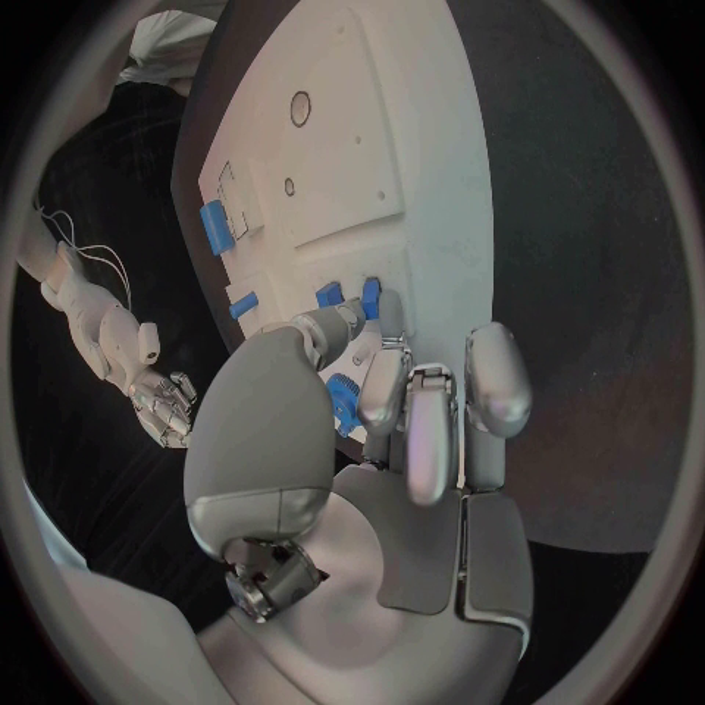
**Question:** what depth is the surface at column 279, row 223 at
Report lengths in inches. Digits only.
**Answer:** 6.8

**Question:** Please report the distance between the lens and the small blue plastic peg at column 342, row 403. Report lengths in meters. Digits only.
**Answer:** 0.218

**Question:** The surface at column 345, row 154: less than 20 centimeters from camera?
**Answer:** yes

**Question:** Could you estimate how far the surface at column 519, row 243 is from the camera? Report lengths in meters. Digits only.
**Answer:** 0.079

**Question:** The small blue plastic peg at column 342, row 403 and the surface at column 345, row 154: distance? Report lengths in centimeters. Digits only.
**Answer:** 18.6

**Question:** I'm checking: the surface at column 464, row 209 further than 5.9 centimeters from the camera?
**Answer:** yes

